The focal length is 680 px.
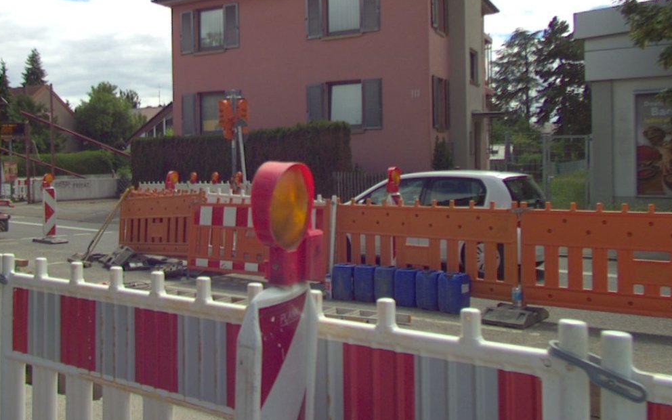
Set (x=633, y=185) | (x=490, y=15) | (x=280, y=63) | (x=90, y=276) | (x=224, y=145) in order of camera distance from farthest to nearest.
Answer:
1. (x=490, y=15)
2. (x=280, y=63)
3. (x=224, y=145)
4. (x=633, y=185)
5. (x=90, y=276)

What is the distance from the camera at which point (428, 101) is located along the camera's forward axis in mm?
20184

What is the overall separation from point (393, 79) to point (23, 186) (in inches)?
694

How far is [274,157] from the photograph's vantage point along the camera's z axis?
1876cm

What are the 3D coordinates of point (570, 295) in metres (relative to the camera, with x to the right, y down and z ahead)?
(2.14, 0.76, 6.97)

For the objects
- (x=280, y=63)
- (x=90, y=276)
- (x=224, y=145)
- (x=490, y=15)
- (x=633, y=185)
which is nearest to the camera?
(x=90, y=276)

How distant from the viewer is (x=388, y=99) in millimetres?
20629

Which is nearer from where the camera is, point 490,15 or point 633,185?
point 633,185

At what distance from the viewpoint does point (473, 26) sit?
23.3 m

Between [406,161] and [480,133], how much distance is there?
16.8 ft

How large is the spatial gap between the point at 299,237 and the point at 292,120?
540 inches

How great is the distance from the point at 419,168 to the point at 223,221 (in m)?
12.2

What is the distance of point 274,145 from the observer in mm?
18734

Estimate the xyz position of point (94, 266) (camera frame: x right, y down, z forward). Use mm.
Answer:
(-3942, 931, 10698)

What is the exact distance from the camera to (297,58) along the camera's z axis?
21546mm

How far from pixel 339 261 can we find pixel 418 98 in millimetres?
12725

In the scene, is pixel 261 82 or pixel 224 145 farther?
pixel 261 82

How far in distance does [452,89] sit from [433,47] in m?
2.33

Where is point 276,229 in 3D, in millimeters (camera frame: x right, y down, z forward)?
(-752, 238, 8581)

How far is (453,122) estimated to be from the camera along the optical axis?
2252 cm

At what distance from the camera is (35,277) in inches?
389

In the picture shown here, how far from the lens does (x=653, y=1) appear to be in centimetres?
1411

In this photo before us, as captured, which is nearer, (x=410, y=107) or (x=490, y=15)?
(x=410, y=107)
